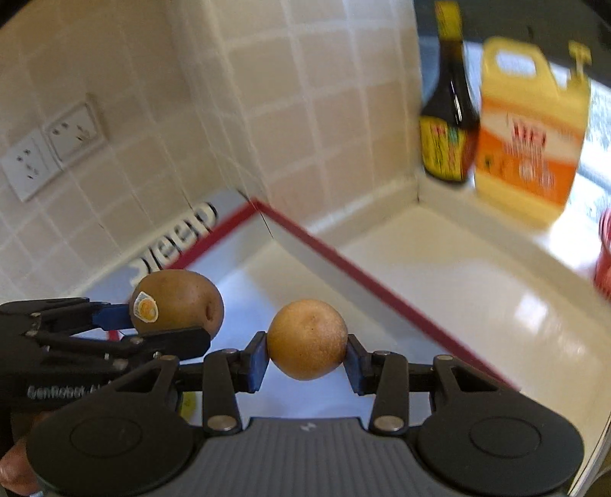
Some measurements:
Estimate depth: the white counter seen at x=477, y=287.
Approximately 30.4 cm

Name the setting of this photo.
A kitchen counter by a tiled wall

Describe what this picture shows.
A black gripper holds a round brown fruit above a white counter, with another brown fruit beside it and bottles standing near the tiled wall.

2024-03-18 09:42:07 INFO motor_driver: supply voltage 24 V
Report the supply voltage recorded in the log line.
The supply voltage recorded is 24 V.

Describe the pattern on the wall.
The wall is covered in a grid of beige tiles with lighter lines between them.

